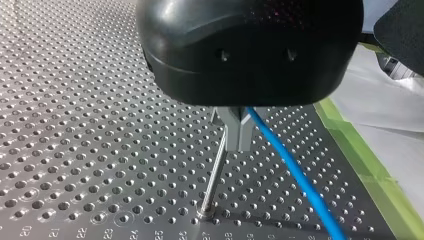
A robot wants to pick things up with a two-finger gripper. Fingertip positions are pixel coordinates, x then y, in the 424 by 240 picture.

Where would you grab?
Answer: [[209, 162], [228, 186]]

